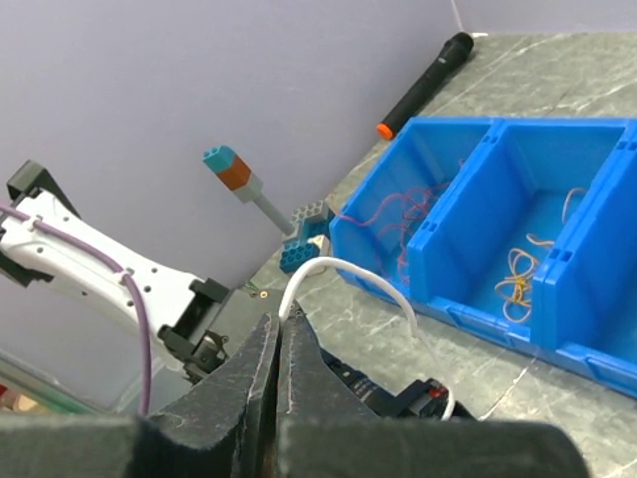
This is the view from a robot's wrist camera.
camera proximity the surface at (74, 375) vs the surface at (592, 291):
the surface at (592, 291)
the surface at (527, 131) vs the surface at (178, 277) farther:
the surface at (527, 131)
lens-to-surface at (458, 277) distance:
0.612 m
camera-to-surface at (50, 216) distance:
0.437 m
